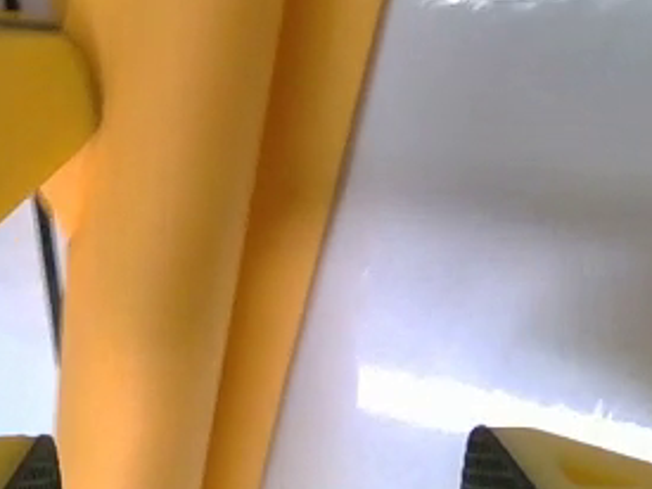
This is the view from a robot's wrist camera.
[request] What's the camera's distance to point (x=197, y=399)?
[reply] 12.6 centimeters
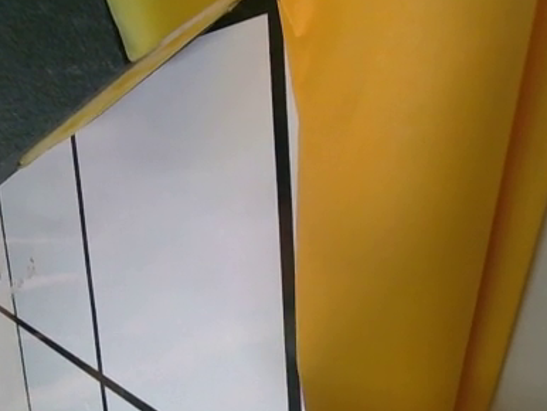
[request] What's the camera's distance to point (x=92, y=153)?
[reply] 16.8 centimeters
